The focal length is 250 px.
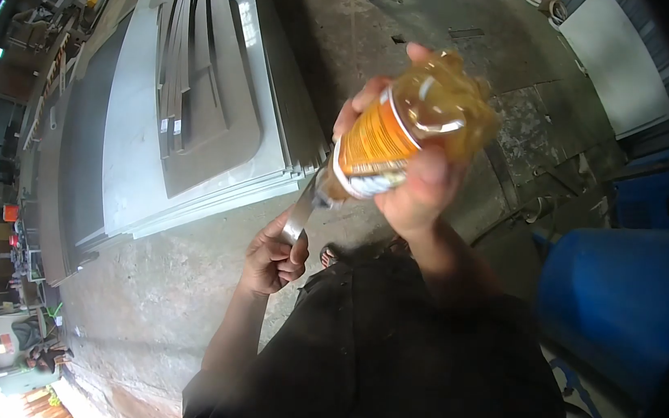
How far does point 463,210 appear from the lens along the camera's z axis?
4.221ft

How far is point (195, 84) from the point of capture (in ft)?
2.77

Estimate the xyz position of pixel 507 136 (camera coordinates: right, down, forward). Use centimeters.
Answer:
(112.2, -45.9, 127.5)

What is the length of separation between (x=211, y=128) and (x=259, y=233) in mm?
753

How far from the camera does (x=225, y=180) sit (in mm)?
879

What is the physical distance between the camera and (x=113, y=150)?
1075 mm

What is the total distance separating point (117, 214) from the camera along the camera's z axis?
1002mm

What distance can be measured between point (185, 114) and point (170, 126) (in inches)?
3.34

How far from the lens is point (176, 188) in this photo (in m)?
0.89

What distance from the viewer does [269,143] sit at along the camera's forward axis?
0.87m

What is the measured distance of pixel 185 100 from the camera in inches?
33.00

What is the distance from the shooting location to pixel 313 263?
147.1 cm

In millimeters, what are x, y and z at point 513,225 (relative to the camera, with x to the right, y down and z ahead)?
(1101, 103, 1240)

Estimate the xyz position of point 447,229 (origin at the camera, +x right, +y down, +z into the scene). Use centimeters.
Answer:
(10.1, 1.8, 20.5)
